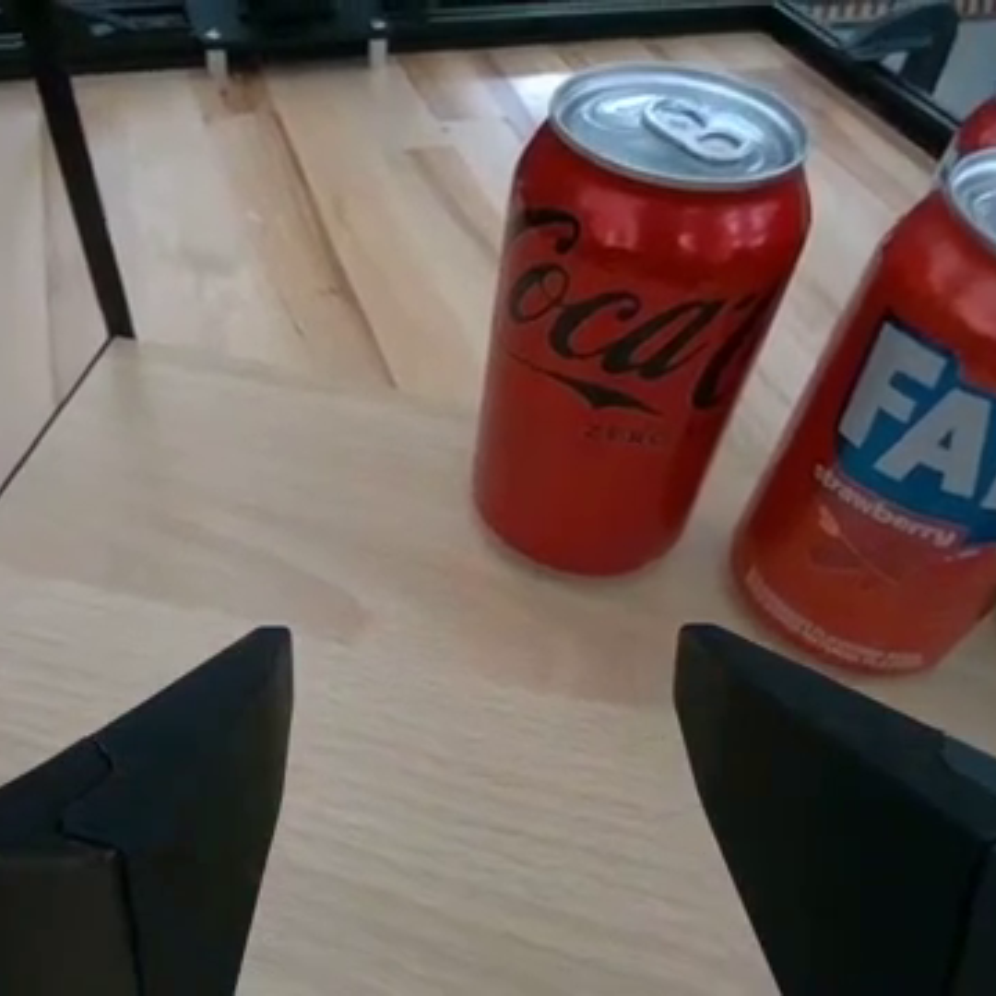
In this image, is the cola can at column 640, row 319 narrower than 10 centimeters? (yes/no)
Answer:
yes
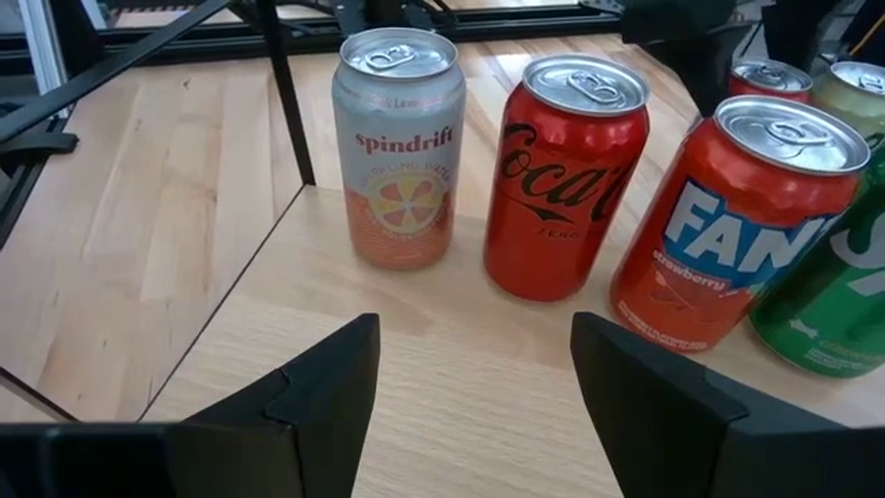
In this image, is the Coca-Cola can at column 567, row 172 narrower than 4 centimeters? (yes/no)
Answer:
no
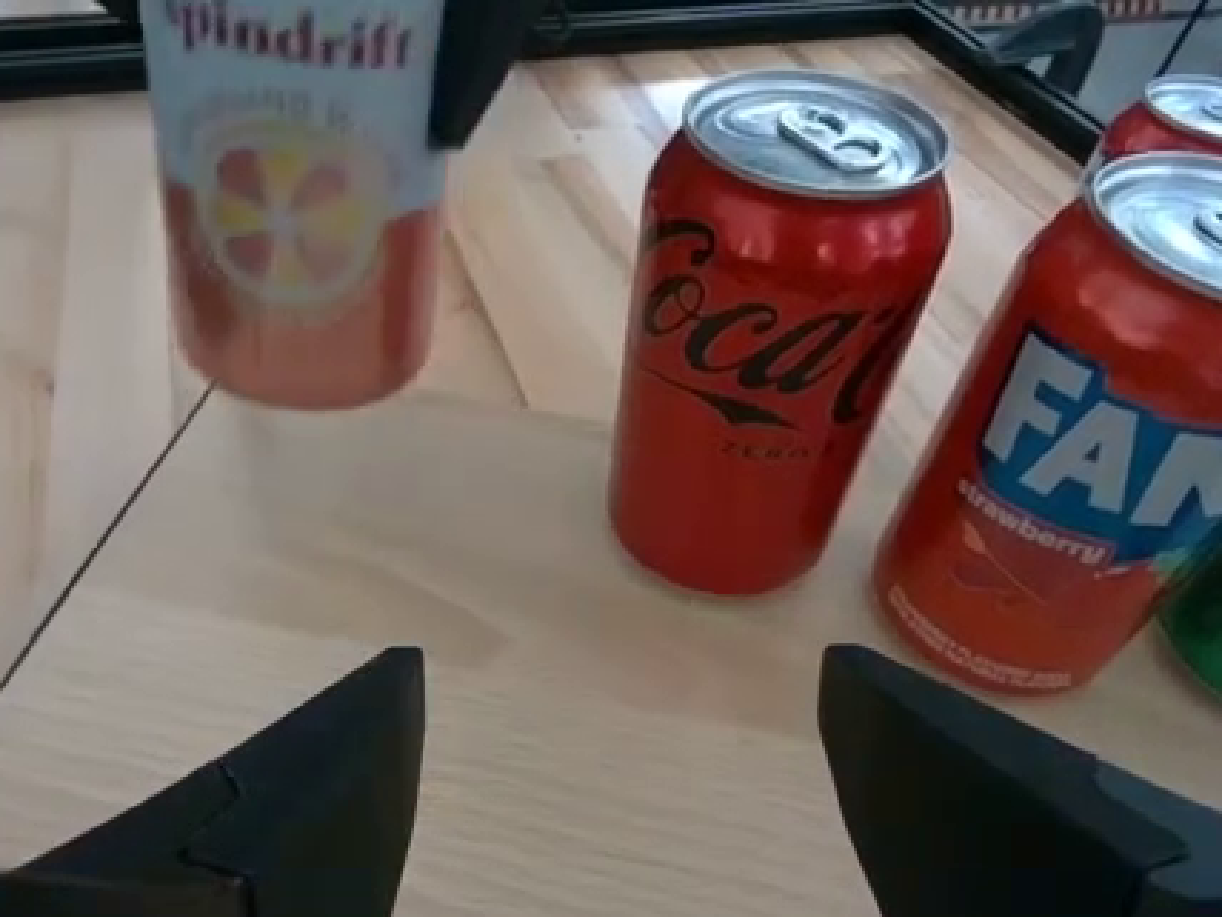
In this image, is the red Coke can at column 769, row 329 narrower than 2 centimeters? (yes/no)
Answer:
no
